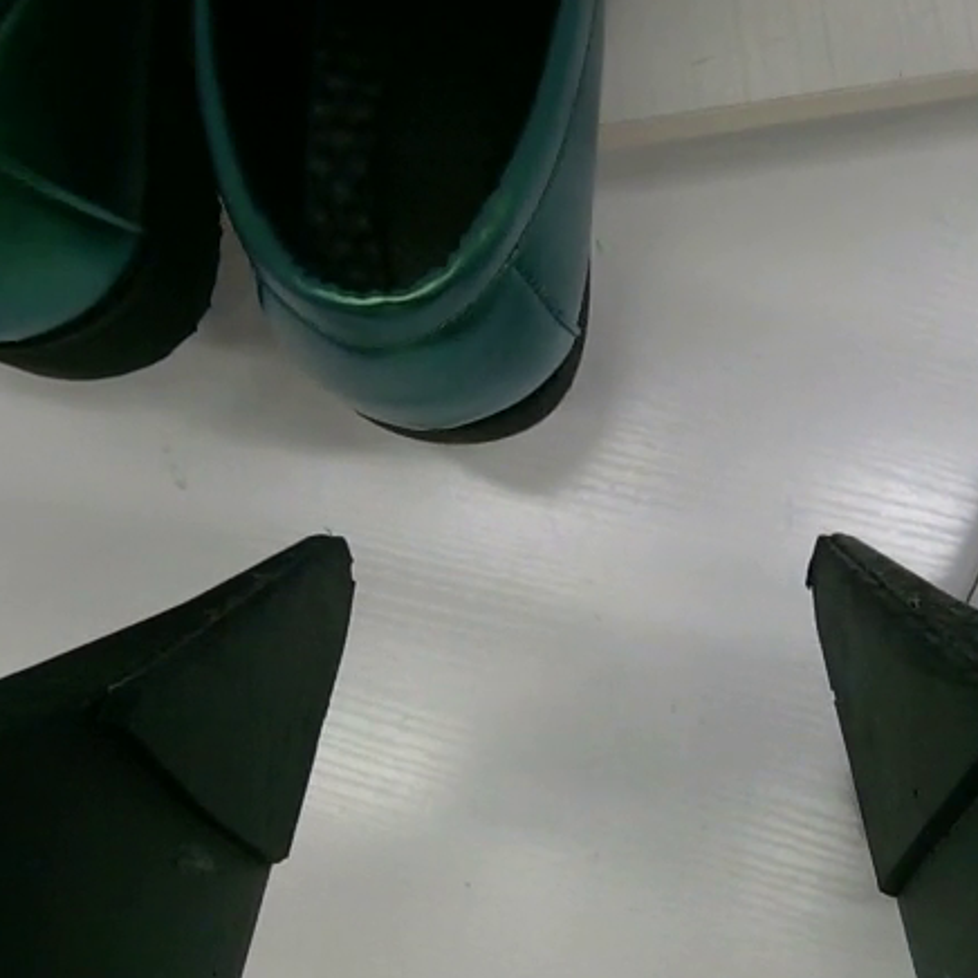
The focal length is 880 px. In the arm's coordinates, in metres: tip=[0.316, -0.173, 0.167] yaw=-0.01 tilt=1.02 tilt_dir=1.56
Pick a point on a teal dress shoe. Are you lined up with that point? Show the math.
Teal dress shoe: pixel (400, 77)
Where the gripper would land if lowered vertically: (602, 565)
Error right in the picture ≈ -0.045 m
Error up in the picture ≈ 0.117 m
Picture right, in the arm's axes = (cos(yaw), sin(yaw)) = (cos(-0.01), sin(-0.01)) = (1.000, -0.010)
Picture up, in the arm's axes = (-sin(yaw), cos(yaw)) = (0.010, 1.000)
Move = error right · picture right + error up · picture up = -0.045 · (1.000, -0.010) + 0.117 · (0.010, 1.000) = (-0.044, 0.117) m
Goal = tip + move = (0.316, -0.173) + (-0.044, 0.117) = (0.272, -0.056) m
Distance to move = √((-0.044)² + 0.117²) = 0.125 m
Lined up (within 0.02 m)? 0.125 ≥ 0.02, so no
